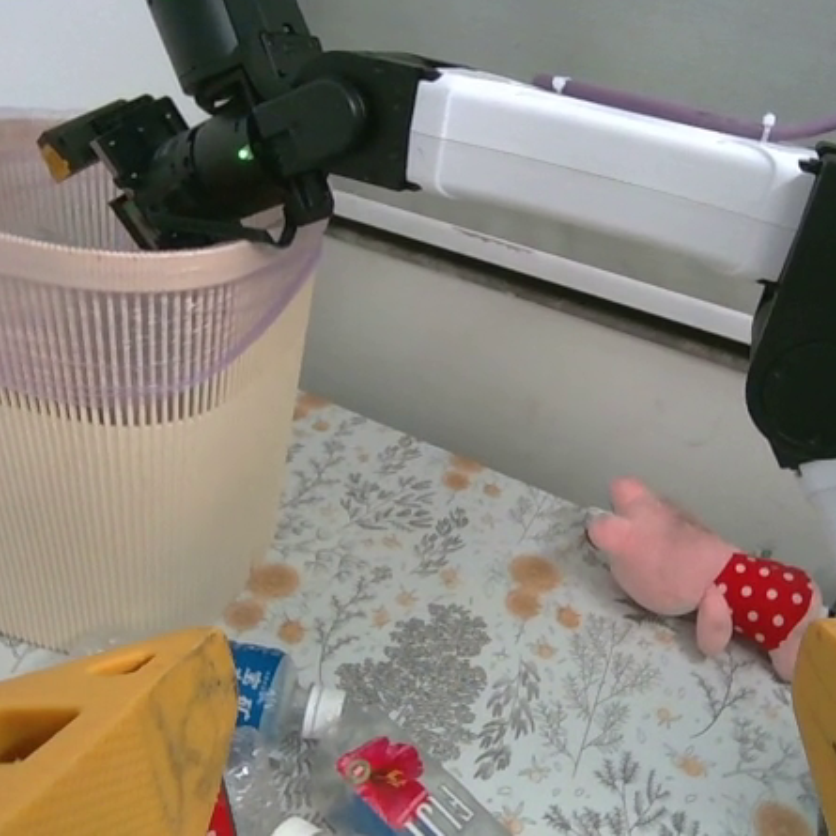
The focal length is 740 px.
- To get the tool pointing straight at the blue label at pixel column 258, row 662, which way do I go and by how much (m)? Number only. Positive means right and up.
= (-0.150, -0.268)
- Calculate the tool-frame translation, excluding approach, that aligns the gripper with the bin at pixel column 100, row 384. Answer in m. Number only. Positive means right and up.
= (-0.214, -0.092)
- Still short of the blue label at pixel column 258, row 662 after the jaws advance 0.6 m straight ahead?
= no
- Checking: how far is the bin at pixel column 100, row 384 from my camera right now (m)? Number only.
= 0.385
